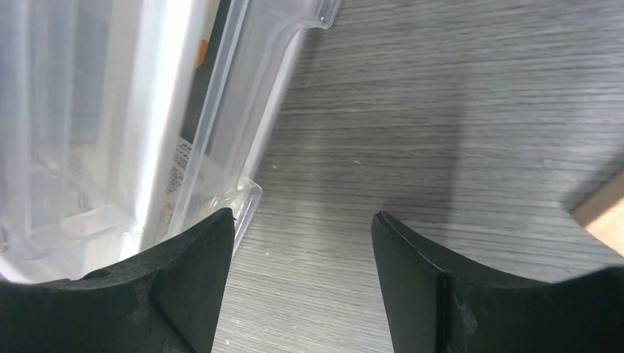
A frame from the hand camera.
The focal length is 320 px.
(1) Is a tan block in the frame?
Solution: yes
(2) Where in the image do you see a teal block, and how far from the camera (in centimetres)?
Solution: No teal block in view, so I can't say.
